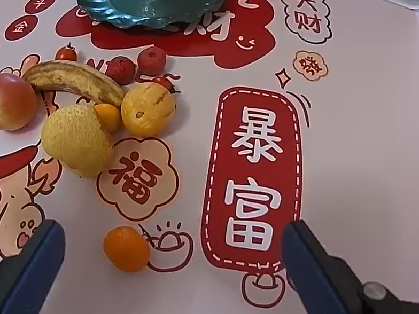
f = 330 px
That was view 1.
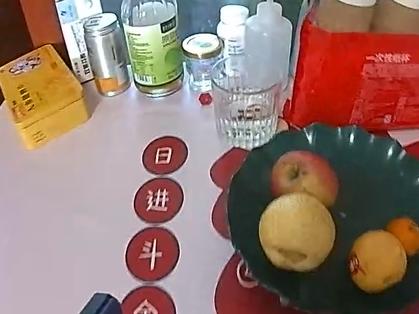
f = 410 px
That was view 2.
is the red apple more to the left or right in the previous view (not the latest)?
Left.
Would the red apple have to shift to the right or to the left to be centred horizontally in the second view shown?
Left.
